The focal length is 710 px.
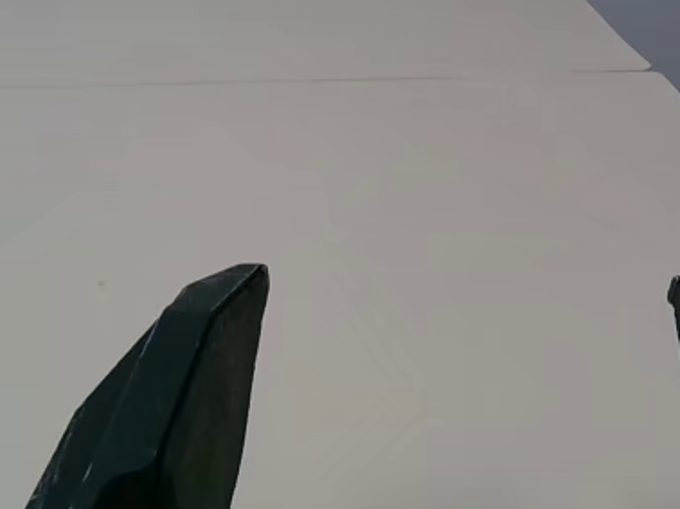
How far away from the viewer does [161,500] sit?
77 mm

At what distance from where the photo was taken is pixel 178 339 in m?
0.090

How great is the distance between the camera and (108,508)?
7.3 centimetres

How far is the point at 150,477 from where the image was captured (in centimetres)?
7.5

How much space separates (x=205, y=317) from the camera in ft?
0.308
